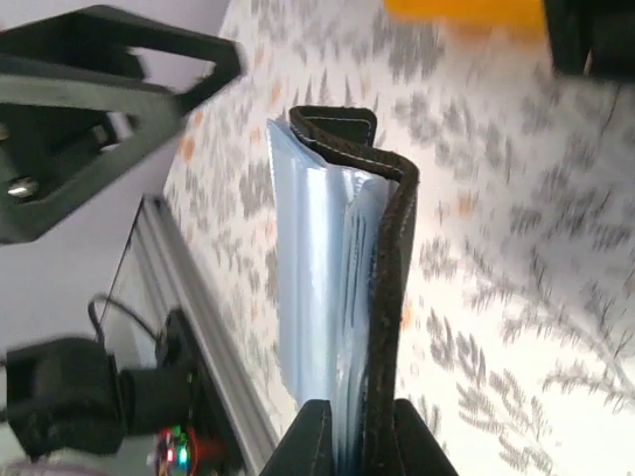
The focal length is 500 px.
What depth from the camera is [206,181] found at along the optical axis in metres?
0.544

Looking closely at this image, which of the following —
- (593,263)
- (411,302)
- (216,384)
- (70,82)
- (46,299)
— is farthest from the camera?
(46,299)

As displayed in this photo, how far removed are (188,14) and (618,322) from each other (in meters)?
0.552

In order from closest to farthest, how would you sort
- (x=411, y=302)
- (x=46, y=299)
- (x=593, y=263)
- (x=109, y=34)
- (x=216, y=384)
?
(x=593, y=263)
(x=109, y=34)
(x=411, y=302)
(x=216, y=384)
(x=46, y=299)

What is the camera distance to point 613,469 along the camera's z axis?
18.8 cm

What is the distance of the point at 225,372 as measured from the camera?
1.469 feet

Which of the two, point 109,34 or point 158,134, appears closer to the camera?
point 158,134

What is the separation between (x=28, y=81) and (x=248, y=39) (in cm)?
36.9

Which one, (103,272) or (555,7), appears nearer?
(555,7)

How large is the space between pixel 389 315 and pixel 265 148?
37.4 centimetres

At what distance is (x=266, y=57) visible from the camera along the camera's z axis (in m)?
0.471

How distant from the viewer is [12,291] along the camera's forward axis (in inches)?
26.91

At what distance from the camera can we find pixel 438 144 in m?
0.287

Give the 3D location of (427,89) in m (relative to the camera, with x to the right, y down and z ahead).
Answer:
(0.067, -0.090, 0.300)

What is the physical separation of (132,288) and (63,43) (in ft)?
1.624

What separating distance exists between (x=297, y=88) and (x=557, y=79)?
9.24 inches

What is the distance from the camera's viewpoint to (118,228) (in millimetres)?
704

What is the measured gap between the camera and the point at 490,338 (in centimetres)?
24.1

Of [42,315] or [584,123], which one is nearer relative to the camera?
[584,123]

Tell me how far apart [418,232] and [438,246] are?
0.058 feet

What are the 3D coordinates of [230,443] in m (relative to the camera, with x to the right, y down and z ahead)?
(-0.070, 0.169, 0.413)

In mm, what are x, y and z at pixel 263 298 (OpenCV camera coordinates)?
(-44, 50, 420)

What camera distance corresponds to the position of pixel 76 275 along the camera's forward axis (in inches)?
28.12
